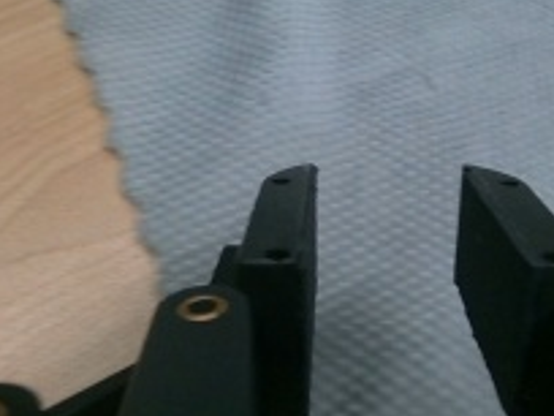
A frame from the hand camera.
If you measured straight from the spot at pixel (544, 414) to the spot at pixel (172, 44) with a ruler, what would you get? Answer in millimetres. 126
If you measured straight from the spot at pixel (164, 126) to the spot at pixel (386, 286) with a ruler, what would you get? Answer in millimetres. 66
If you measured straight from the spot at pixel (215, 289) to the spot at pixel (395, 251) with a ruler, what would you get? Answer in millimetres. 72
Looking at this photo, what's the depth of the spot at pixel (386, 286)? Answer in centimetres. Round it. 13
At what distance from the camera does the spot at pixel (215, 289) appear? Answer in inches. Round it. 3
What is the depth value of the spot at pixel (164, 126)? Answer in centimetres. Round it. 15
